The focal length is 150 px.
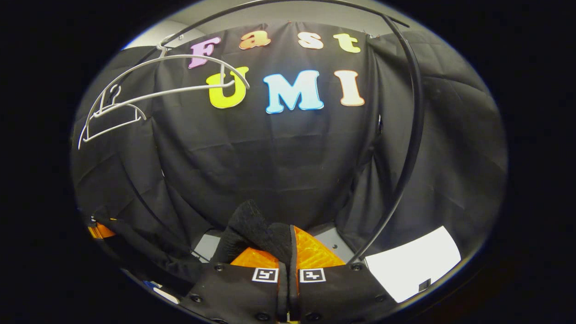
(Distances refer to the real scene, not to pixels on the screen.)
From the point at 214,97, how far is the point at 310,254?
1004mm

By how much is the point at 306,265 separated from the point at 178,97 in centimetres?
121.3

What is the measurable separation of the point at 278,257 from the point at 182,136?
1057mm

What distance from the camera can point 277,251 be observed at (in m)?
0.087

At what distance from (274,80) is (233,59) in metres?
0.363

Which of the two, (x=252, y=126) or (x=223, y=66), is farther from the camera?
(x=252, y=126)

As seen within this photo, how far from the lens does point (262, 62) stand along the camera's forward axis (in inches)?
27.97

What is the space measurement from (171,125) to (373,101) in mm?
1383

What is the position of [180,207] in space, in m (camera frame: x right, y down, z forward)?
(-0.753, 0.352, 0.775)

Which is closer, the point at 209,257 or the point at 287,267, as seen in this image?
the point at 287,267

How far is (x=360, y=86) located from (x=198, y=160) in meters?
1.156

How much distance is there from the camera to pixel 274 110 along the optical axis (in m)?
0.786

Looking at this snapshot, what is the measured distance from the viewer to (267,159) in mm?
833

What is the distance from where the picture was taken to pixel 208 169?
32.45 inches

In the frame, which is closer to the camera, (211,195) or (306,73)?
(306,73)

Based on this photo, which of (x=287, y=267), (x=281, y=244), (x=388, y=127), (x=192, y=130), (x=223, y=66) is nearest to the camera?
(x=287, y=267)

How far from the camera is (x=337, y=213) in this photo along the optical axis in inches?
39.31

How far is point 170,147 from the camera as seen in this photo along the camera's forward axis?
0.807 metres

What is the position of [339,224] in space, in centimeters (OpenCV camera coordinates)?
(37.9, 51.7, 93.2)

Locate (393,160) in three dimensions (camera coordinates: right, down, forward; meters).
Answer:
(0.567, -0.014, 0.645)

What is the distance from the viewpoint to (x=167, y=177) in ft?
2.565

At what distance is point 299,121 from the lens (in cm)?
79.4

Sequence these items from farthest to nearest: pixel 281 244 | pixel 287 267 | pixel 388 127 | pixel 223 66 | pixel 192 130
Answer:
pixel 192 130 → pixel 388 127 → pixel 223 66 → pixel 281 244 → pixel 287 267
